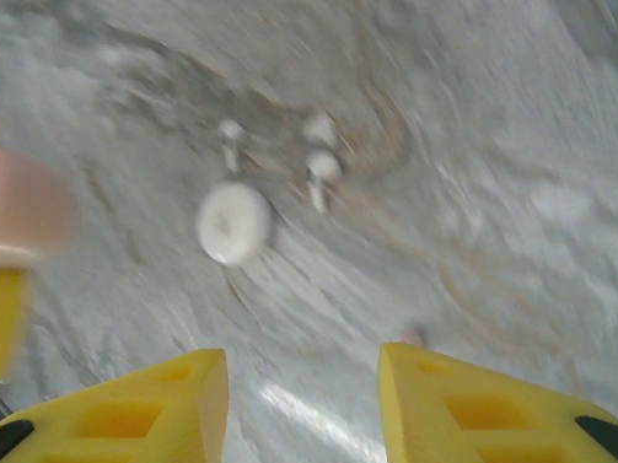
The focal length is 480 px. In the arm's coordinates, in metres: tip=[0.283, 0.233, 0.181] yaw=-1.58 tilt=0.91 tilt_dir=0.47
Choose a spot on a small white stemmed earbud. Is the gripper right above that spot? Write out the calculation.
Small white stemmed earbud: pixel (230, 140)
Spot straight below the gripper: (478, 354)
Error right in the picture ≈ -0.133 m
Error up in the picture ≈ 0.134 m
Picture right, in the arm's axes = (cos(yaw), sin(yaw)) = (cos(-1.58), sin(-1.58)) = (-0.009, -1.000)
Picture up, in the arm's axes = (-sin(yaw), cos(yaw)) = (1.000, -0.009)
Move = error right · picture right + error up · picture up = -0.133 · (-0.009, -1.000) + 0.134 · (1.000, -0.009) = (0.135, 0.132) m
New position = tip + move = (0.283, 0.233) + (0.135, 0.132) = (0.418, 0.365) m
Length of the move = √(0.135² + 0.132²) = 0.189 m
Lined up (within 0.02 m)? 0.189 ≥ 0.02, so no
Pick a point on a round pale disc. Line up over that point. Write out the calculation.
Round pale disc: pixel (232, 224)
Spot straight below the gripper: (478, 354)
Error right in the picture ≈ -0.124 m
Error up in the picture ≈ 0.075 m
Picture right, in the arm's axes = (cos(yaw), sin(yaw)) = (cos(-1.58), sin(-1.58)) = (-0.009, -1.000)
Picture up, in the arm's axes = (-sin(yaw), cos(yaw)) = (1.000, -0.009)
Move = error right · picture right + error up · picture up = -0.124 · (-0.009, -1.000) + 0.075 · (1.000, -0.009) = (0.076, 0.123) m
New position = tip + move = (0.283, 0.233) + (0.076, 0.123) = (0.359, 0.356) m
Length of the move = √(0.076² + 0.123²) = 0.145 m
Already lined up (within 0.02 m)? 0.145 ≥ 0.02, so no
